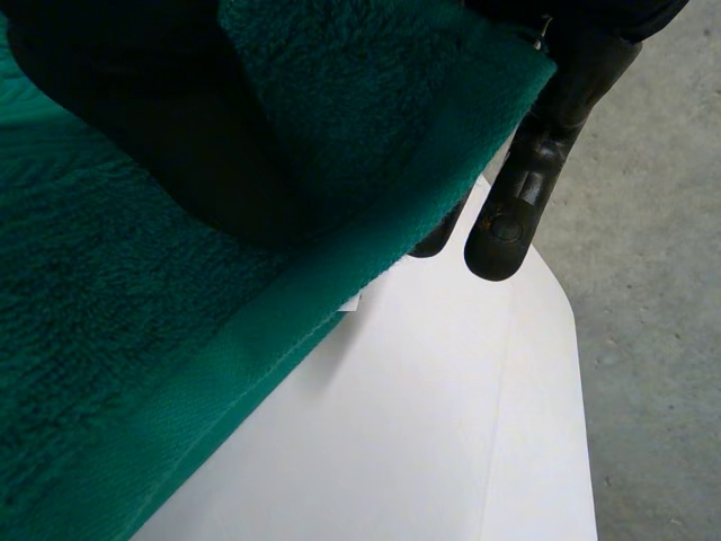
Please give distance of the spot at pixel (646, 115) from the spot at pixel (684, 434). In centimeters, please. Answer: 44.1 cm
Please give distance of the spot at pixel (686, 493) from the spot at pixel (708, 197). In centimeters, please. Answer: 45.1 cm
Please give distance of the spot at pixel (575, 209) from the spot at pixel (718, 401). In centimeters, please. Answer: 32.2 cm
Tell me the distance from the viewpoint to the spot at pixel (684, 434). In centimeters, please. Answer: 60.6 cm
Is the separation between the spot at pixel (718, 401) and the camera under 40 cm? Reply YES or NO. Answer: NO
